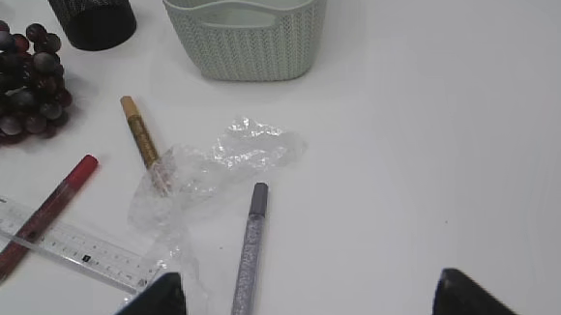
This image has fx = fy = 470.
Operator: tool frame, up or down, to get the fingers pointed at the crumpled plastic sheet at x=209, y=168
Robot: The gripper should go down.
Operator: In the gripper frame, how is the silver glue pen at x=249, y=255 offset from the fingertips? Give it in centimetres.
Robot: Go 4.1 cm left, 12.5 cm down and 20.6 cm forward.
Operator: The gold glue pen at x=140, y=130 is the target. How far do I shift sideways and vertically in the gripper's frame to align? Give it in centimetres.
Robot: The in-plane displacement from the gripper axis to the gold glue pen at x=140, y=130 amounts to 14.8 cm left and 6.4 cm down.
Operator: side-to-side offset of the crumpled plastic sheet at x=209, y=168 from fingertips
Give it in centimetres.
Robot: 8.3 cm left, roughly.
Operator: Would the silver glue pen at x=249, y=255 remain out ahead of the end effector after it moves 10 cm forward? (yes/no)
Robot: yes
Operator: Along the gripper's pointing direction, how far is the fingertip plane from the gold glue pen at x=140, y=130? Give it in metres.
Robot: The gold glue pen at x=140, y=130 is 0.326 m ahead.
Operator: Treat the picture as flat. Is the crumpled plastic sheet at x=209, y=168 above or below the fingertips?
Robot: The crumpled plastic sheet at x=209, y=168 appears above the fingertips in the picture.
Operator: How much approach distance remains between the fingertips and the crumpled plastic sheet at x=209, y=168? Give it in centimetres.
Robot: Around 29.8 cm to go.
